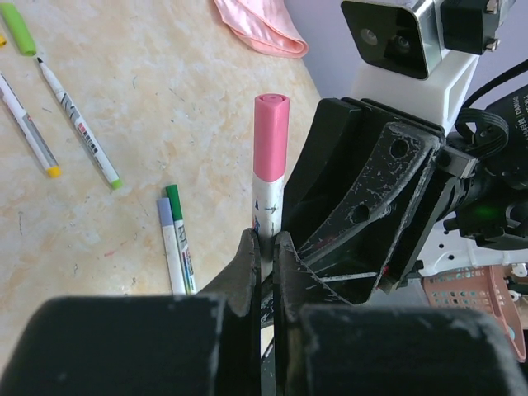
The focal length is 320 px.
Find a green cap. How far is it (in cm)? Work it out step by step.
Pixel: (173, 195)
Endpoints: (171, 186), (178, 221)
Apparent size = √((178 − 171)² + (221 − 186)²) = 36 px
Physical size ≈ 3.9 cm
Depth = focal length × physical size ÷ apparent size = 320 × 3.9 ÷ 36 = 34.7 cm
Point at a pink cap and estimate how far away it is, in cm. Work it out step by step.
Pixel: (272, 106)
Endpoints: (270, 181), (272, 94)
Apparent size = √((272 − 270)² + (181 − 94)²) = 87 px
Physical size ≈ 3.2 cm
Depth = focal length × physical size ÷ apparent size = 320 × 3.2 ÷ 87 = 11.8 cm
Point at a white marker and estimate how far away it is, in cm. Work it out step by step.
Pixel: (91, 142)
Endpoints: (39, 57), (118, 187)
Apparent size = √((118 − 39)² + (187 − 57)²) = 152 px
Physical size ≈ 13.4 cm
Depth = focal length × physical size ÷ apparent size = 320 × 13.4 ÷ 152 = 28.2 cm
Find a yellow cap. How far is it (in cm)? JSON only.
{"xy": [54, 171], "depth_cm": 27.4}
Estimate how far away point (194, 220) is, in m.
0.381
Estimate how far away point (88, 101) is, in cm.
31.7
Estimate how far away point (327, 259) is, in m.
0.159
